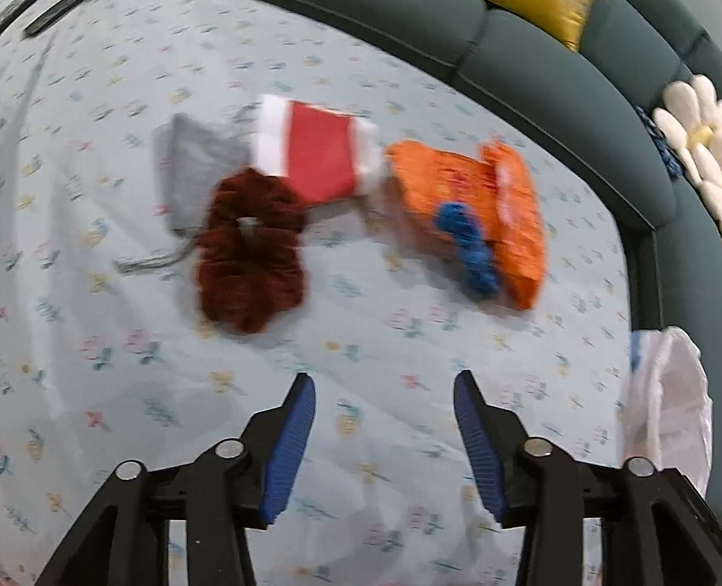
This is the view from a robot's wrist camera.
The extra depth of the white-lined trash bin located at (667, 402) over the orange wrapper located at (475, 186) is 11 centimetres.
The extra depth of the blue scrap located at (469, 250) over the grey pouch located at (188, 169) is 3 centimetres.
The extra depth of the point at (143, 181) over the point at (294, 410) is 11 centimetres.
